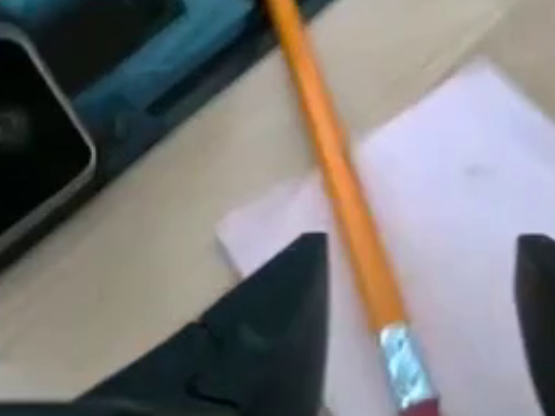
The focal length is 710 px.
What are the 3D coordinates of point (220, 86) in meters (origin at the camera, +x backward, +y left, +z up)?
(-0.190, 0.015, 0.033)

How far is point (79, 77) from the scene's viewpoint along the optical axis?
166mm

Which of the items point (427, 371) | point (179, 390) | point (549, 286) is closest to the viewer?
point (179, 390)

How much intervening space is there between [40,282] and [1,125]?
0.122ft

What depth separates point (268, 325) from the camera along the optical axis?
7.6cm

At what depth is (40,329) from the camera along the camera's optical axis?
0.158 m

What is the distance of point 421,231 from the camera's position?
0.481 feet

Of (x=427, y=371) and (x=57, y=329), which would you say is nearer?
(x=427, y=371)

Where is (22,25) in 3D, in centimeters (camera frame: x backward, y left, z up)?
(-14.4, 5.0, 3.7)

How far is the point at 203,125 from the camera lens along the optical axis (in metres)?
0.183

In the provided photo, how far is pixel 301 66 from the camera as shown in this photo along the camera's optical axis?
0.178m

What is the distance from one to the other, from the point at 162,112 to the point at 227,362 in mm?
127

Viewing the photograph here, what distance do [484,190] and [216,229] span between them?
5.9 centimetres

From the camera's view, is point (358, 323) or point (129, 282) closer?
point (358, 323)

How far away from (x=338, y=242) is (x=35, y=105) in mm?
69

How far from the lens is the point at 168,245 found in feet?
0.535

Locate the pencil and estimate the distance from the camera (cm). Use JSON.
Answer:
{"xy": [334, 192], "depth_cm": 15.4}

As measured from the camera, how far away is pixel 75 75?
0.165m
